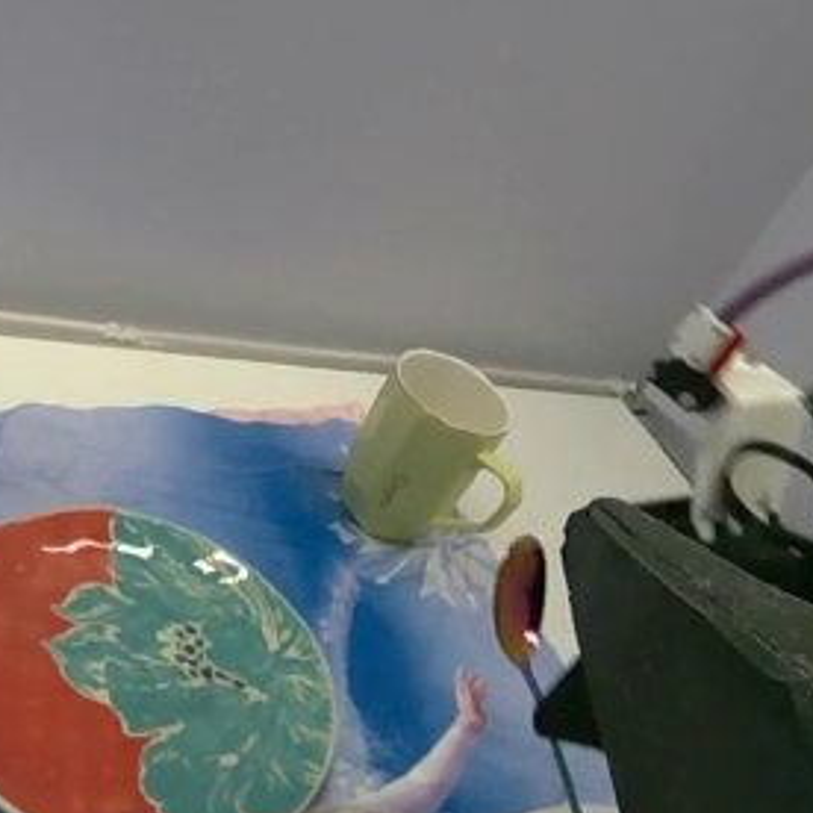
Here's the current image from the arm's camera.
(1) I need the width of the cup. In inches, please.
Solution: around 4.1 in
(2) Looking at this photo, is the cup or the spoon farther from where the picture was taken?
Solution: the cup
